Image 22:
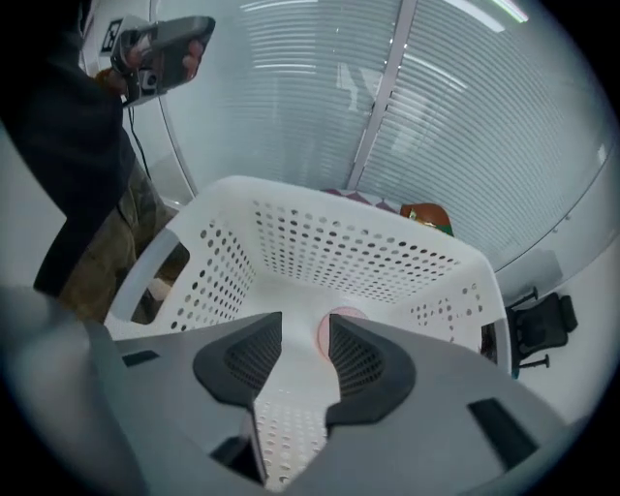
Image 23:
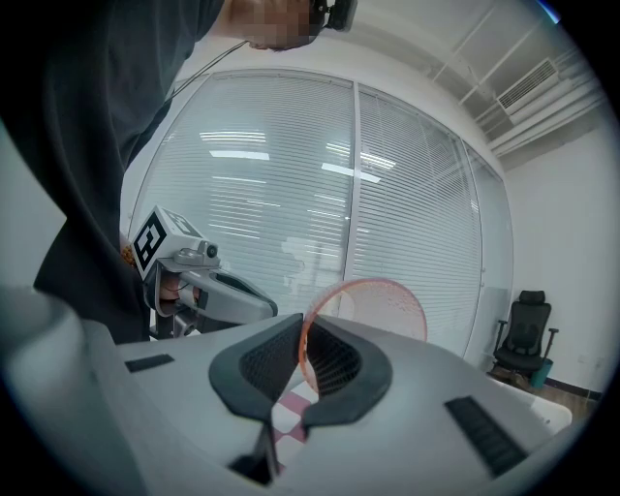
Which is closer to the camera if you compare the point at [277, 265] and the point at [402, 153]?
The point at [277, 265] is nearer.
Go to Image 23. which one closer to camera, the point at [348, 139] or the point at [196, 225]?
the point at [196, 225]
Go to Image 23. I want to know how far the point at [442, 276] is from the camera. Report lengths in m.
Somewhere near 0.627 m.
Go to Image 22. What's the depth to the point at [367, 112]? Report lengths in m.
The camera is 0.387 m from the point at [367, 112].
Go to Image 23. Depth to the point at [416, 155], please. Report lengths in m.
Around 0.685 m.
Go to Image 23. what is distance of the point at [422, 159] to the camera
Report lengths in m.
Close to 0.689 m.
